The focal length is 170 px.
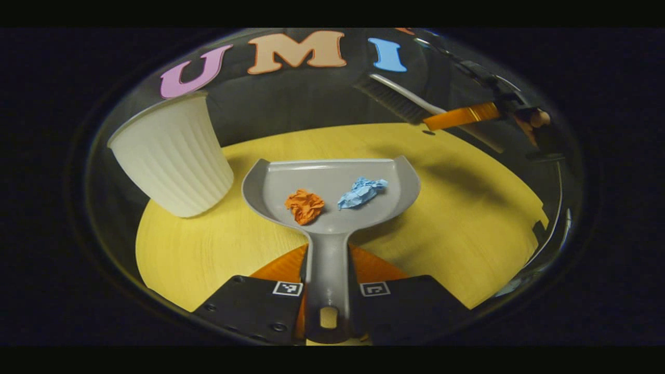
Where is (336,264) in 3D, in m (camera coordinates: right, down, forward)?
(0.003, 0.060, 0.103)

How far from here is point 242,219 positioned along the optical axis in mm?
207

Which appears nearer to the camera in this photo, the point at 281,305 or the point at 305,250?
the point at 281,305

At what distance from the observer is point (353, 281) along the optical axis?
3.09 inches

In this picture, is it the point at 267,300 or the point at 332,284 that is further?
the point at 332,284

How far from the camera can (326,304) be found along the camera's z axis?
7.8 centimetres

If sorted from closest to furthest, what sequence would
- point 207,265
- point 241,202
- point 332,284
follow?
point 332,284 < point 207,265 < point 241,202

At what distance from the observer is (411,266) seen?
144 mm

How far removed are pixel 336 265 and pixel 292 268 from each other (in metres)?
0.030

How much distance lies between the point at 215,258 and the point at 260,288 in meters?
0.150

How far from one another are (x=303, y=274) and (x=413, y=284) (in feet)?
0.210

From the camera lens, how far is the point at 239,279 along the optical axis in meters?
0.068

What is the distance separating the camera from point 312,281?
3.60 inches

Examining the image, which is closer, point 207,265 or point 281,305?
point 281,305

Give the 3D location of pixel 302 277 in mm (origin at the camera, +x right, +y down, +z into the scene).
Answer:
(-18, 60, 84)

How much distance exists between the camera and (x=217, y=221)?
20.1cm

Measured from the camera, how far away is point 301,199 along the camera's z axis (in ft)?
0.572

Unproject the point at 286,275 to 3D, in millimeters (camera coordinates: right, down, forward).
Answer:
(-28, 60, 84)

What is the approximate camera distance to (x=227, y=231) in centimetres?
18.8

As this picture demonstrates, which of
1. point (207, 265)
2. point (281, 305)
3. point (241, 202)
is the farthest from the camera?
point (241, 202)

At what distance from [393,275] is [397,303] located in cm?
3.3

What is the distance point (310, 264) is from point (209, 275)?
0.510ft
